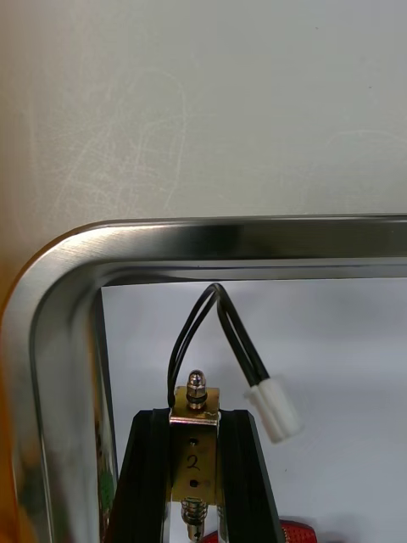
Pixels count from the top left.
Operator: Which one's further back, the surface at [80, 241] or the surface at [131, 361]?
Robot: The surface at [131, 361].
